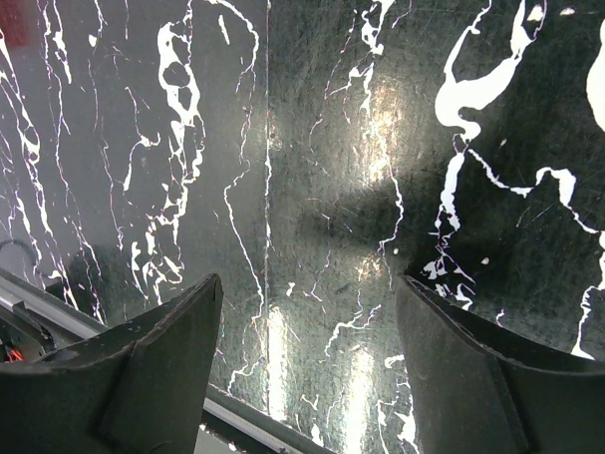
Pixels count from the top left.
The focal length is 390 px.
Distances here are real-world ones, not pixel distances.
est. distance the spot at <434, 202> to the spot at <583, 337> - 64 mm.
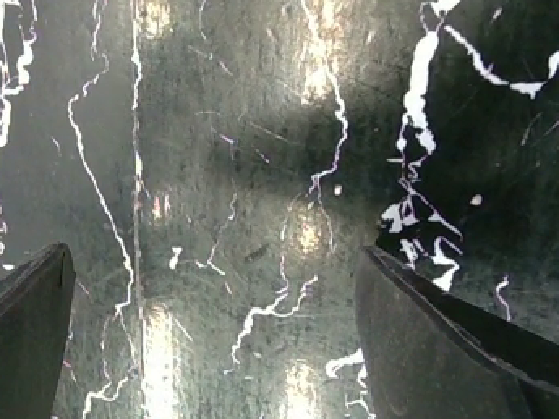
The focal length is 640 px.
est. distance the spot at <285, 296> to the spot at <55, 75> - 94 mm.
